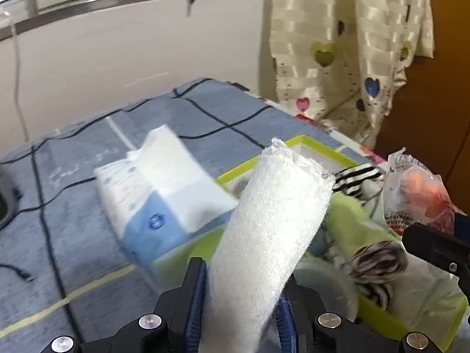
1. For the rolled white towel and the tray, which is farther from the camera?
The tray.
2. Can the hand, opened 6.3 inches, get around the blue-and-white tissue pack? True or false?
True.
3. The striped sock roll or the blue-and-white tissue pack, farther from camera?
The blue-and-white tissue pack.
